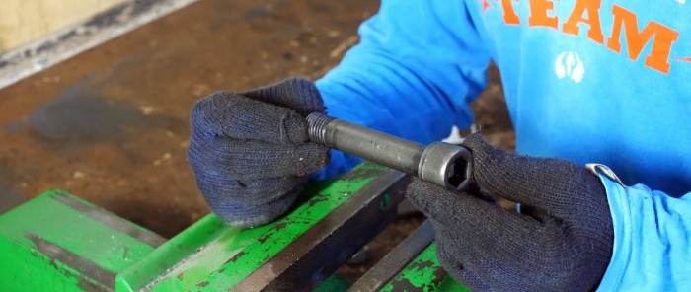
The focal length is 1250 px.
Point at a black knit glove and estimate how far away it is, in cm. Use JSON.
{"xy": [255, 149], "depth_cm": 86.4}
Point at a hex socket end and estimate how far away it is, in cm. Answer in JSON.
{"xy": [446, 166], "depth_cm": 76.3}
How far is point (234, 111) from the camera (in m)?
0.863
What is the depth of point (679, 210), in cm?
77.9
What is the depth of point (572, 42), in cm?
90.8
